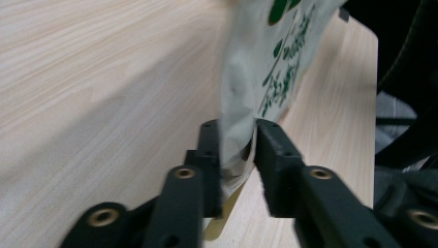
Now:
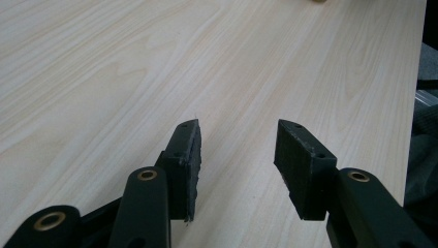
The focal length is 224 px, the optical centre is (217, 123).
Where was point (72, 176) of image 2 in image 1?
[23, 220]
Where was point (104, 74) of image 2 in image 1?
[76, 100]
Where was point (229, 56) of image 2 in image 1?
[210, 89]
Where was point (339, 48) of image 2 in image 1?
[310, 89]
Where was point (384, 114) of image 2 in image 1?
[351, 153]
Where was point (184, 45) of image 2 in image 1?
[165, 75]
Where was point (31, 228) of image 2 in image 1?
on the gripper
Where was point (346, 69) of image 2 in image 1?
[317, 109]
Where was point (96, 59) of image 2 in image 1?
[68, 82]
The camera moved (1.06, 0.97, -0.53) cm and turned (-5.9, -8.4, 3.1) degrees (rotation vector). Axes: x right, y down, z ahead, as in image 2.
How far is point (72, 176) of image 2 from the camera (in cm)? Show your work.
In image 1: (23, 220)
Lens distortion: small
With the camera's turn undone = (23, 220) rotated by (5.9, 8.4, -3.1) degrees = (84, 194)
Parallax in y = 194 - 176 = 18 px
Pixels from centre = 194 - 123 = 71 px
Depth = (focal length * move down - pixels from centre * move ahead) / parallax = (224 * 0.97 - 71 * (-0.53)) / 18 = (217.28 - (-37.63)) / 18 = 254.91 / 18 = 14.2 cm
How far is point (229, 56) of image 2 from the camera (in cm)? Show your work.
In image 1: (210, 89)
Lens distortion: small
With the camera's turn undone = (210, 89) rotated by (5.9, 8.4, -3.1) degrees = (241, 64)
Parallax in x = 241 - 229 = 12 px
Pixels from centre = 241 - 217 = 24 px
Depth = (focal length * move right - pixels from centre * move ahead) / parallax = (224 * 1.06 - 24 * (-0.53)) / 12 = (237.44 - (-12.72)) / 12 = 250.16 / 12 = 20.8 cm
